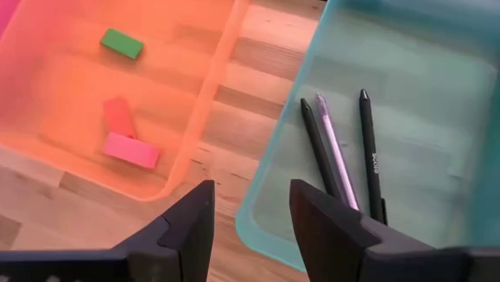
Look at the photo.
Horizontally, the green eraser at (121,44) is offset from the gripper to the left.
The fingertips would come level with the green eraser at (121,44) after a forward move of 21.9cm.
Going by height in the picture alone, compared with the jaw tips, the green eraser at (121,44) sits higher.
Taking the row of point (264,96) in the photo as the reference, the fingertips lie below it.
